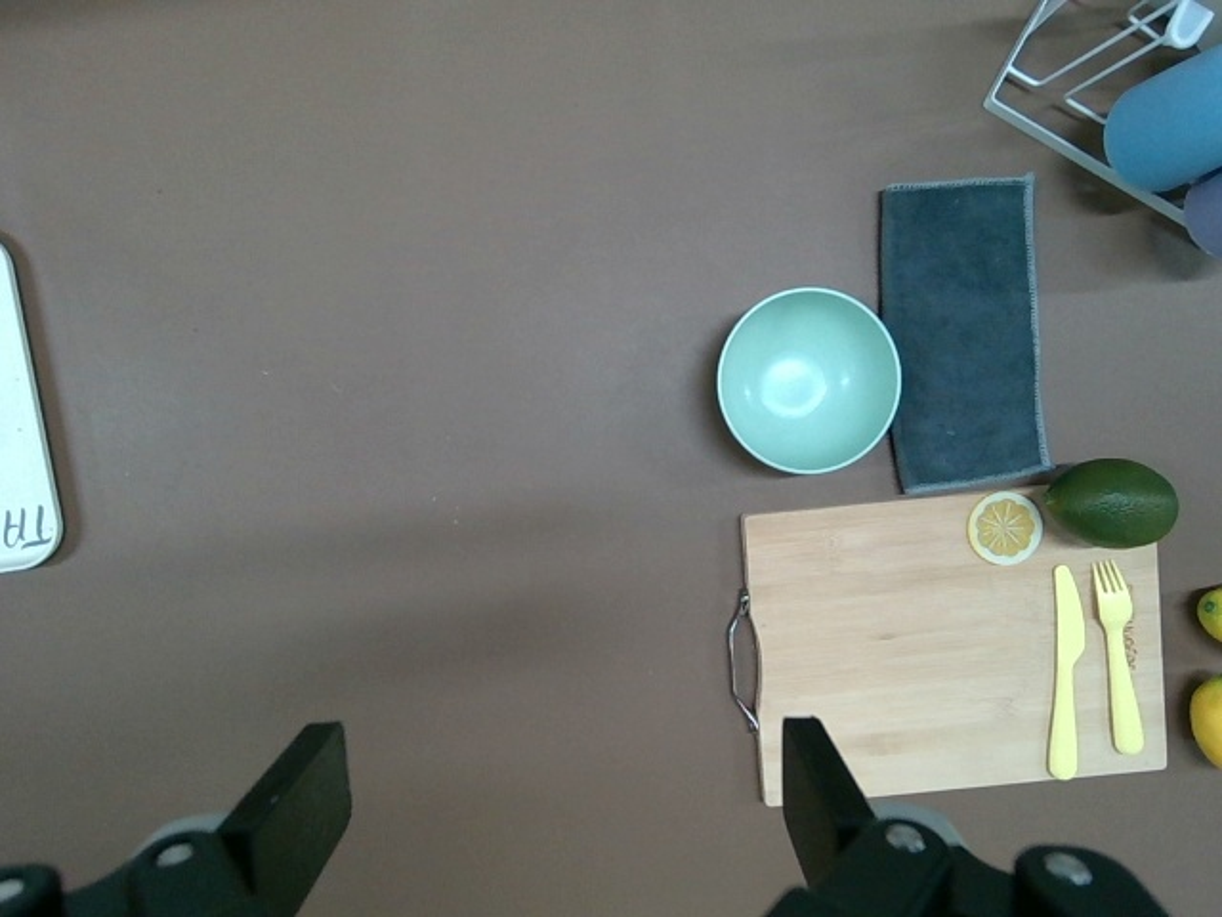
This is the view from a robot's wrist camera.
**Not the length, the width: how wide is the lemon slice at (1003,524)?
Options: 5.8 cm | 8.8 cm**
5.8 cm

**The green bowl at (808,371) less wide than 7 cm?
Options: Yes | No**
No

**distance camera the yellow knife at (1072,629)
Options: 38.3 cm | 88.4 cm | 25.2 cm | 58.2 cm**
58.2 cm

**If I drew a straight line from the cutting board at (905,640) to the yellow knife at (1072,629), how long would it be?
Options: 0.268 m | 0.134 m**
0.134 m

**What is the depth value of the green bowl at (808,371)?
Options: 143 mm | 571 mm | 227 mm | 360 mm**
571 mm

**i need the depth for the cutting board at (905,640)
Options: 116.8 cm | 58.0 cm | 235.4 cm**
58.0 cm

